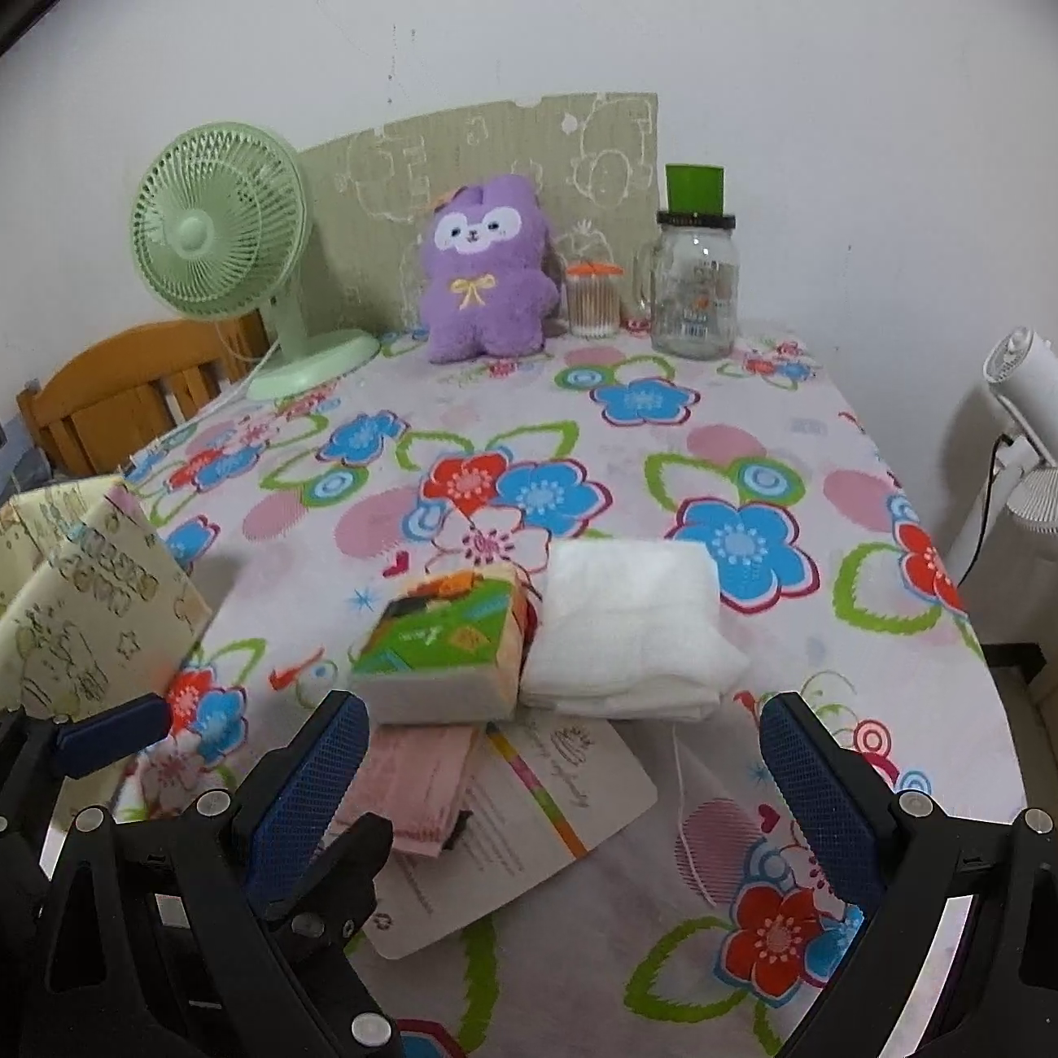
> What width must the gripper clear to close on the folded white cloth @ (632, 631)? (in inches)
around 2.7 in
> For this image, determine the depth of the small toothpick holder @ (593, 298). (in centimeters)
around 46.1 cm
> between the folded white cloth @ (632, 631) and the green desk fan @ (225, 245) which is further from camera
the green desk fan
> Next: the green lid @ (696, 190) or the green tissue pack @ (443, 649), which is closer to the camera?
the green tissue pack
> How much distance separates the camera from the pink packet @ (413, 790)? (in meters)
around 0.138 m
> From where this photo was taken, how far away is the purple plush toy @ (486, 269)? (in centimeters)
around 41.6 cm
